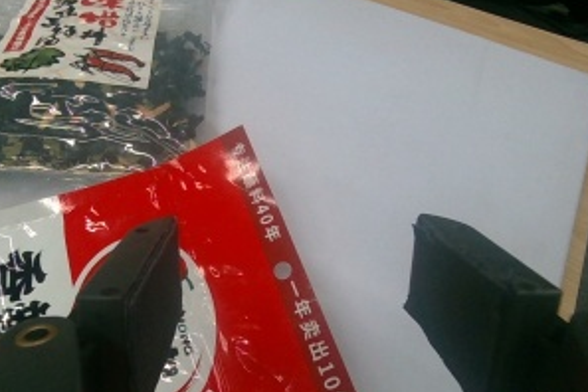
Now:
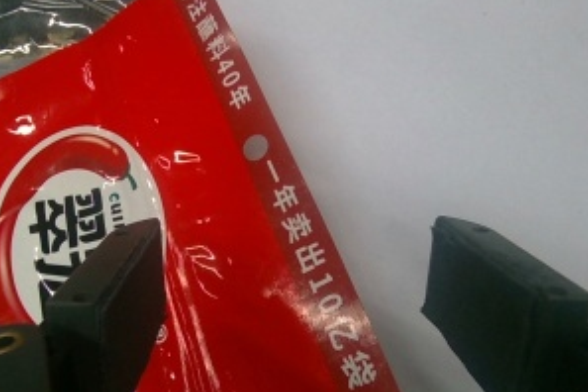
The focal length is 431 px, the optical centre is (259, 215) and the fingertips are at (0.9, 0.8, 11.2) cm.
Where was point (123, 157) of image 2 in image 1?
[183, 264]
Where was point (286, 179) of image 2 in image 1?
[303, 295]
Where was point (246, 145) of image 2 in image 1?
[276, 268]
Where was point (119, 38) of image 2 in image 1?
[181, 173]
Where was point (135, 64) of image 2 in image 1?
[193, 195]
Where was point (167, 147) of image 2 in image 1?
[217, 261]
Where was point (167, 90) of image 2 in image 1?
[218, 218]
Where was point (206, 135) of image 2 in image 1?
[247, 257]
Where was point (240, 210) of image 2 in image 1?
[270, 314]
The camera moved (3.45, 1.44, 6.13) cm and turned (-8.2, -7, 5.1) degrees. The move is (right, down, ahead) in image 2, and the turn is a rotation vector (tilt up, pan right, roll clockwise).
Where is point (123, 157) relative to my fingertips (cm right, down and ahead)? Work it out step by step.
Same point in image 1: (183, 264)
Lens distortion: small
Corrected for the turn = (183, 264) rotated by (8.2, 7, -5.1) degrees = (239, 206)
Parallax in x = 239 - 123 = 116 px
Pixels from centre = 239 - 259 = -20 px
Depth = (focal length × move right - pixels from centre × move ahead) / parallax = (431 × 3.45 - (-20) × 6.13) / 116 = (1486.95 - (-122.6)) / 116 = 1609.55 / 116 = 13.9 cm
Right of the camera = (x - centre x) × depth / focal length = (123 - 259) × 13.9 / 431 = -4.4 cm
Down from the camera = (y - centre y) × depth / focal length = (157 - 215) × 13.9 / 431 = -1.9 cm
From the fingertips = (right, down, depth) - fingertips = (-4.4, -1.9, 13.9) - (0.9, 0.8, 11.2) = (-5.3, -2.7, 2.7) cm
Is that point where the fingertips would close? no
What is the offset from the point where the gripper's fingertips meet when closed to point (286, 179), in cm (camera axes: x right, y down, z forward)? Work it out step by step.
Same point in image 1: (303, 295)
Lens distortion: small
Corrected for the turn = (303, 295) rotated by (8.2, 7, -5.1) degrees = (360, 227)
Parallax in x = 360 - 286 = 74 px
Pixels from centre = 360 - 259 = 101 px
Depth = (focal length × move right - pixels from centre × move ahead) / parallax = (431 × 3.45 - 101 × 6.13) / 74 = (1486.95 - 619.13) / 74 = 867.82 / 74 = 11.7 cm
Right of the camera = (x - centre x) × depth / focal length = (286 - 259) × 11.7 / 431 = 0.7 cm
Down from the camera = (y - centre y) × depth / focal length = (179 - 215) × 11.7 / 431 = -1.0 cm
From the fingertips = (right, down, depth) - fingertips = (0.7, -1.0, 11.7) - (0.9, 0.8, 11.2) = (-0.2, -1.8, 0.5) cm
Is that point where the fingertips would close? maybe
